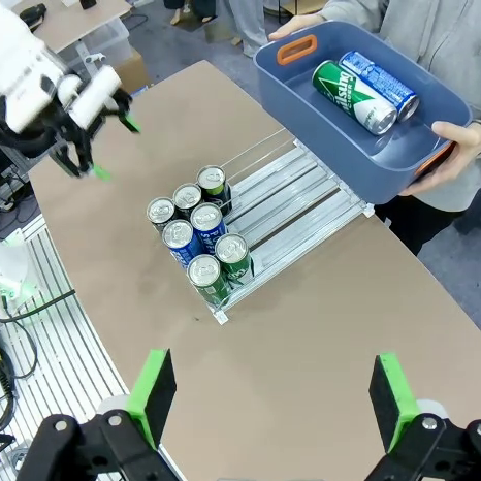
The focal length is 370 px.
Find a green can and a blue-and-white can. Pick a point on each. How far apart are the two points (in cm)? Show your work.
Green can: pixel (342, 87), depth ≈ 50.5 cm
Blue-and-white can: pixel (206, 217), depth ≈ 59.7 cm
Difference in the image plane ≈ 28.1 cm
Depth difference = 59.7 - 50.5 = 9.2 cm
Total distance = √(difference in the image plane² + depth difference²) = √(28.1² + 9.2²) = 29.6 cm
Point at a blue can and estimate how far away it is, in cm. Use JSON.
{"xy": [404, 98], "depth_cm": 47.8}
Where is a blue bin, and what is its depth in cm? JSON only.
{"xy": [378, 165], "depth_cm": 42.1}
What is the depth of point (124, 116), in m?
0.511
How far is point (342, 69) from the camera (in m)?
0.508
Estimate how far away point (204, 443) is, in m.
0.589
